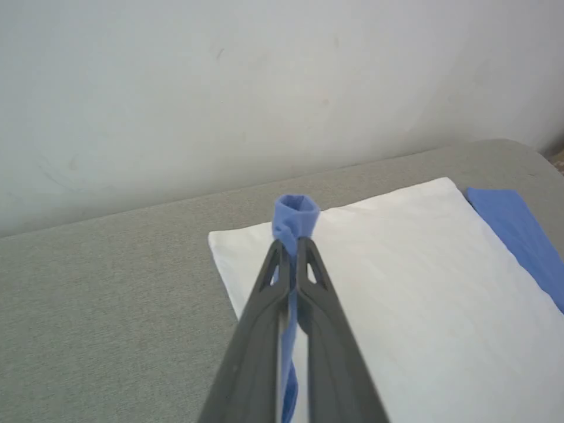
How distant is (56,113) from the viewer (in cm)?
33.9

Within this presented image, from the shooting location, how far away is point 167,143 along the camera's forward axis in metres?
0.425

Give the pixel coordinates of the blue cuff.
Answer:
(296, 212)

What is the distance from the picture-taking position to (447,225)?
37.3 centimetres

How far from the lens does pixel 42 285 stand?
0.951ft

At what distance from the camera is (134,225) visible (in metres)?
0.343

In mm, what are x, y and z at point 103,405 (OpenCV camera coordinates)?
(-142, 155, 236)

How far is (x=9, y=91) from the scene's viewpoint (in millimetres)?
303

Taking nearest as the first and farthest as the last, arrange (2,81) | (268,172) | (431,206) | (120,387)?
1. (120,387)
2. (2,81)
3. (431,206)
4. (268,172)

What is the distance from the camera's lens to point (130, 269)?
0.308 meters

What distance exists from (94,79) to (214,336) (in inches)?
11.74

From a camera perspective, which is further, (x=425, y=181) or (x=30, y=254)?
(x=425, y=181)

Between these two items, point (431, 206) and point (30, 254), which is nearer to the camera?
point (30, 254)

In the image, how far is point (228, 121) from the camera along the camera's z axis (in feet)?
1.374

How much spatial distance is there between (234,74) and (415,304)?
13.46 inches

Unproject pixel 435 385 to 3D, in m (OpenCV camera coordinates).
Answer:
(0.146, 0.166, 0.265)

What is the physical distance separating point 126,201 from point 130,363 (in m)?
0.320

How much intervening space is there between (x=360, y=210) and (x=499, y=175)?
0.964ft
